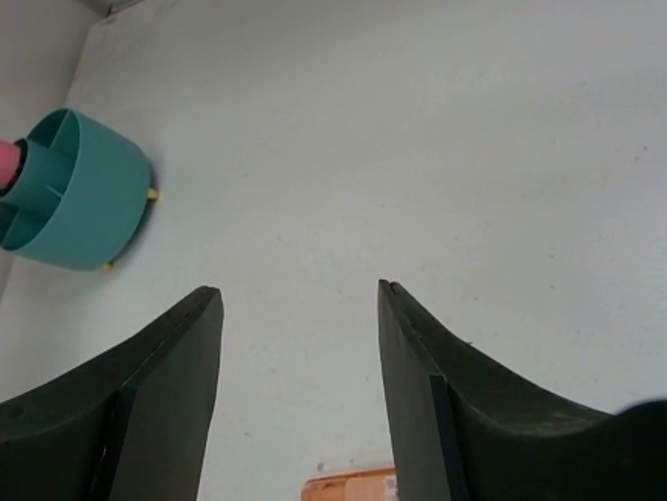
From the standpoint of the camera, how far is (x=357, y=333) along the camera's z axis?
0.402 metres

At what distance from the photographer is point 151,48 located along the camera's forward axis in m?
0.699

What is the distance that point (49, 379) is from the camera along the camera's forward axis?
61.3 centimetres

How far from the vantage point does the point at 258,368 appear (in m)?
0.445

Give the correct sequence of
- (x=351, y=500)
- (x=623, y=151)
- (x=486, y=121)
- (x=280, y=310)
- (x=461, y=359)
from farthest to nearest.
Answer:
(x=280, y=310), (x=486, y=121), (x=351, y=500), (x=623, y=151), (x=461, y=359)

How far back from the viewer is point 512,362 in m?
0.336

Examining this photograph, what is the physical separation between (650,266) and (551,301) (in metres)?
0.052

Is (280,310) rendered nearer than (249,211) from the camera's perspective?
Yes

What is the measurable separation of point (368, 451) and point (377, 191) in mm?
173

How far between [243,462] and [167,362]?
1.167 ft

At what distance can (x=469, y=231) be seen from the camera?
1.231 feet

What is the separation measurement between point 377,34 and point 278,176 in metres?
0.139

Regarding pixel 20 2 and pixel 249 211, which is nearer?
pixel 249 211

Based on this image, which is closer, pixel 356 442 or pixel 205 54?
pixel 356 442

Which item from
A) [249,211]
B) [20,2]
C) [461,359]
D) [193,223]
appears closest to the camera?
[461,359]

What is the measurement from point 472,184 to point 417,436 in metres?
0.305

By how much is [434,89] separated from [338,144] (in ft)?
0.282

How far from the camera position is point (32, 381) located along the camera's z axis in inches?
24.91

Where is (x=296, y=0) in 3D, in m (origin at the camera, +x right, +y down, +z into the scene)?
(-0.034, -0.235, 0.555)

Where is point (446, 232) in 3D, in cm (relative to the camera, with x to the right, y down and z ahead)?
(7.1, -1.1, 38.5)

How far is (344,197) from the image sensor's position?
445 mm

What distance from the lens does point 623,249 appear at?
318 mm

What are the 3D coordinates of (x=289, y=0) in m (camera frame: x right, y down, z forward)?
(-0.042, -0.238, 0.562)
